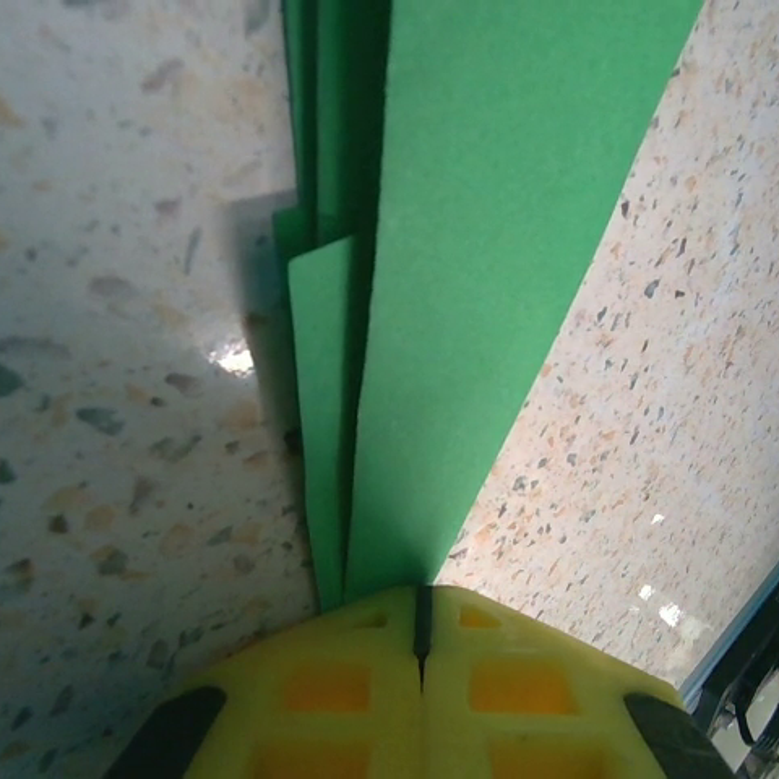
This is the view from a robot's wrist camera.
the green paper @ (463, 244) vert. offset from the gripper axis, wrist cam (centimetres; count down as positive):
-5.7
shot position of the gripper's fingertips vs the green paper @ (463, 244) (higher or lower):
lower
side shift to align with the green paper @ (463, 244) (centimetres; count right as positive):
+0.4
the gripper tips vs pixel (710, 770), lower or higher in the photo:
higher
